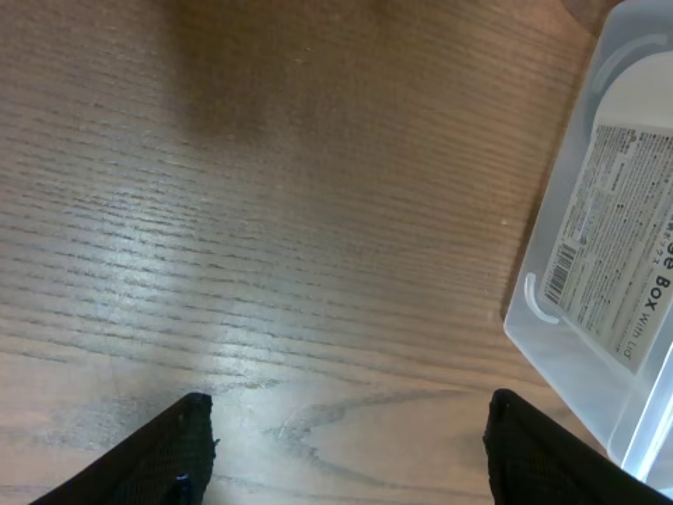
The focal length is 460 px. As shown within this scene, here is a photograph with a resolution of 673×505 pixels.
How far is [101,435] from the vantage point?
0.211m

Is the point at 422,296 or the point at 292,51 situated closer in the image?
the point at 292,51

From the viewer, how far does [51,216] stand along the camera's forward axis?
6.70 inches

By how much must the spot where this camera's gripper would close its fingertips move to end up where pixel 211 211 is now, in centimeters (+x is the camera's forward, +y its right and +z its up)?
(8.9, -5.1, 5.1)

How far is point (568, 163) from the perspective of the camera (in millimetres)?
208

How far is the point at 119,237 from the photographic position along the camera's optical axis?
17.9cm

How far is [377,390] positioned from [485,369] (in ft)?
0.209

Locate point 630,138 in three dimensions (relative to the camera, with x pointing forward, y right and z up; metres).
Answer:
(0.162, 0.107, 0.042)

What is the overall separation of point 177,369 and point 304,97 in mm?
131

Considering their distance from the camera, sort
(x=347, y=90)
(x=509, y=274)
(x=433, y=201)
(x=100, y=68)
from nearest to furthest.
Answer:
1. (x=100, y=68)
2. (x=347, y=90)
3. (x=433, y=201)
4. (x=509, y=274)

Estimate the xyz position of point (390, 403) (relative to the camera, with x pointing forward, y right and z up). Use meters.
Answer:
(0.246, 0.029, -0.082)

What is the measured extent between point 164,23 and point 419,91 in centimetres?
9.7

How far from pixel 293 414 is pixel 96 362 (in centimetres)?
9.6

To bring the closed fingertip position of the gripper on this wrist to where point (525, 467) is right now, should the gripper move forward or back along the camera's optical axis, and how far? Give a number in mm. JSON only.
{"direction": "back", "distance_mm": 20}

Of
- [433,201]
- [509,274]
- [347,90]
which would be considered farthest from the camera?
[509,274]

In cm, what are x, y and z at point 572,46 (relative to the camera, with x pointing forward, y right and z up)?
(19.2, 10.1, 8.8)

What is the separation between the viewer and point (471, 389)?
25.6 cm

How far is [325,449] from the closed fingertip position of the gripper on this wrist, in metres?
0.169

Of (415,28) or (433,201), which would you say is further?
(433,201)

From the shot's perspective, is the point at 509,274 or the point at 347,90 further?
the point at 509,274

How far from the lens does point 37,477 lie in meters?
0.211

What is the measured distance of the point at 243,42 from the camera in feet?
0.534

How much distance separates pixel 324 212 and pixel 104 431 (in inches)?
5.65

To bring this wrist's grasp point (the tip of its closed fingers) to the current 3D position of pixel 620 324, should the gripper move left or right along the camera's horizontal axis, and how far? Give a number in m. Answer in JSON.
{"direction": "right", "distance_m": 0.096}

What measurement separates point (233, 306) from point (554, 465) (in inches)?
6.19

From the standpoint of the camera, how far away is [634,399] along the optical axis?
142 millimetres

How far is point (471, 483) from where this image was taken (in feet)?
0.947
